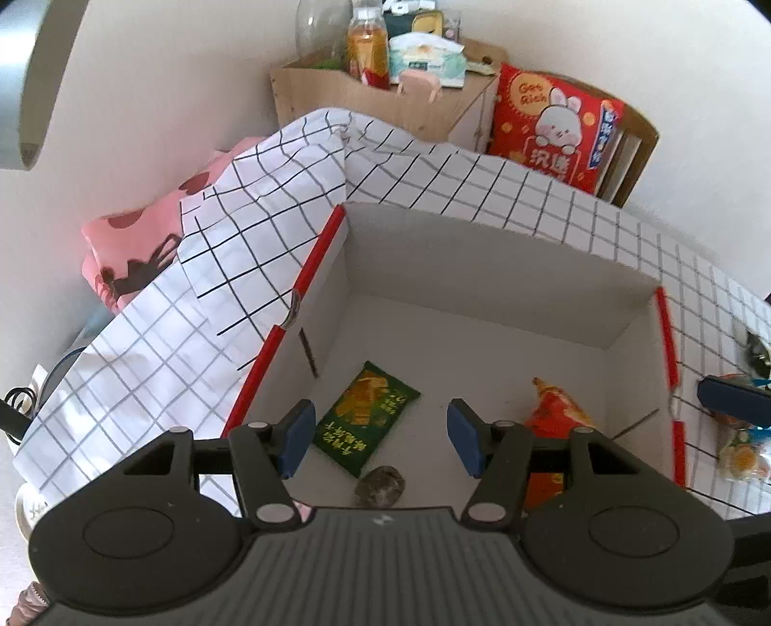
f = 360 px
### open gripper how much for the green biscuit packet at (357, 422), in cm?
Approx. 4.6 cm

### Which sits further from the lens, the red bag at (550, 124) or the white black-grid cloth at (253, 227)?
The red bag

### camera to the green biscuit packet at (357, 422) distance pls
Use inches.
Approx. 10.6 in

